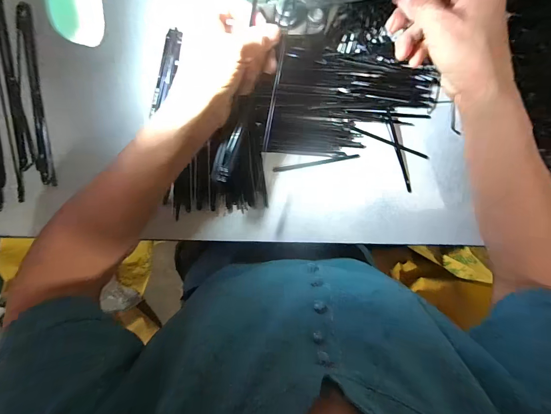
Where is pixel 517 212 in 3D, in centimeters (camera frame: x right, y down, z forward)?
(21.6, 0.5, 26.5)

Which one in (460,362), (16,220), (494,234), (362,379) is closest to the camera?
(362,379)

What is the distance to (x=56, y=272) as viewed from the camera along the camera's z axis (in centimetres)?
23.3

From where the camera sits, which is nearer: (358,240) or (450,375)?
(450,375)

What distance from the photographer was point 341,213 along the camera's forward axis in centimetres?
34.4

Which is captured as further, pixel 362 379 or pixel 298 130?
pixel 298 130

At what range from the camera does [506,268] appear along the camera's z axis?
29.2cm

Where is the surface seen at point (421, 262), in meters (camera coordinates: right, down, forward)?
(0.406, 0.154, 0.826)

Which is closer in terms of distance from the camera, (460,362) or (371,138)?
(460,362)

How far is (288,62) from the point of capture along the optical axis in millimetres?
310

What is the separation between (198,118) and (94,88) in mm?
187

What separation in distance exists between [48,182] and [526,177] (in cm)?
46.3

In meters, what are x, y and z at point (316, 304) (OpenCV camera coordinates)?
(0.036, 0.084, 0.256)

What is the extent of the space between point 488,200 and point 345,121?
16.1cm

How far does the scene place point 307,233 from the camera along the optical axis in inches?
13.57

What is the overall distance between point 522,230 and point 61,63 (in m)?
0.49

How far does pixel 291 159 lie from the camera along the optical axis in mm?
335

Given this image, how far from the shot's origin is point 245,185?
0.33 meters

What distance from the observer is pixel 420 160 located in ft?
1.14

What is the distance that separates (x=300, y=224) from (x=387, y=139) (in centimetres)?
13.8

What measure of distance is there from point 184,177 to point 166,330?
0.15 meters

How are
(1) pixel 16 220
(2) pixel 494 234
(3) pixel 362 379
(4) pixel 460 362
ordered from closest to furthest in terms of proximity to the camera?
(3) pixel 362 379 → (4) pixel 460 362 → (2) pixel 494 234 → (1) pixel 16 220

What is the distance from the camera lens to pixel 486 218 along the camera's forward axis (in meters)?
0.29
